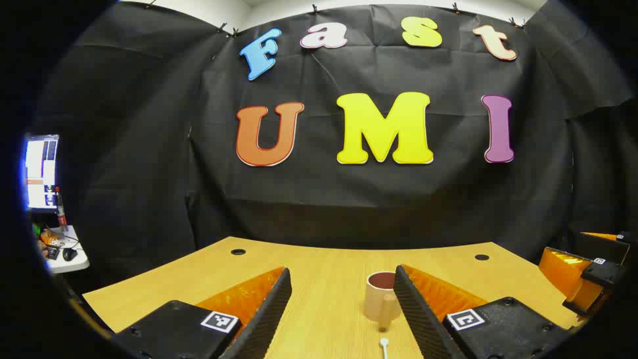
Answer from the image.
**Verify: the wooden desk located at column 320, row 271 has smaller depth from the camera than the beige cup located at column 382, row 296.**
nope

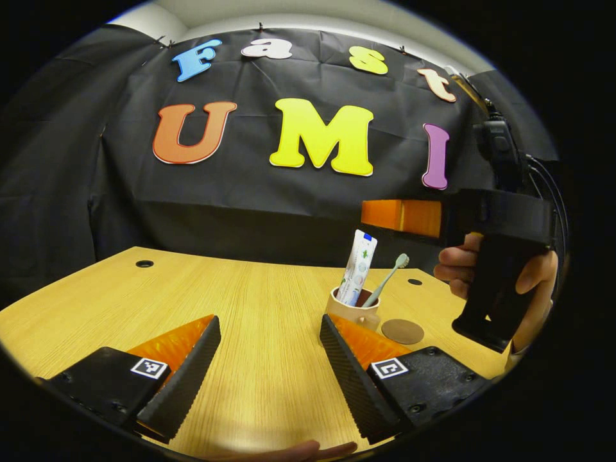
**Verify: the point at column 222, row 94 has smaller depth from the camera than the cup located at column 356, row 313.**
nope

